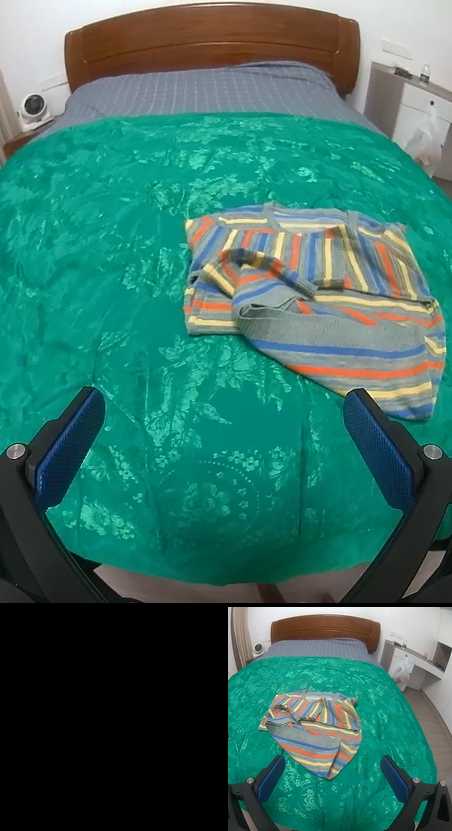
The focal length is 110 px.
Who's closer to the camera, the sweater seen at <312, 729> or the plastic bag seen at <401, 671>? The sweater is nearer.
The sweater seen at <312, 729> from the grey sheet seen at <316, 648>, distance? approx 1236 millimetres
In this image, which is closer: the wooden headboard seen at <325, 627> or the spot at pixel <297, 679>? The nearer one is the spot at pixel <297, 679>.
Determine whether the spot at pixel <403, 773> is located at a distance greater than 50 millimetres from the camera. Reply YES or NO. YES.
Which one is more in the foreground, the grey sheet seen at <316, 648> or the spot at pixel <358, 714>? The spot at pixel <358, 714>, by the look of it.
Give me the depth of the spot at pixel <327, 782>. The camera is 248 millimetres from the spot at pixel <327, 782>.
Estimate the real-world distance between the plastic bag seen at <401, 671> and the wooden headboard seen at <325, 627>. Best guess: 1295 millimetres.
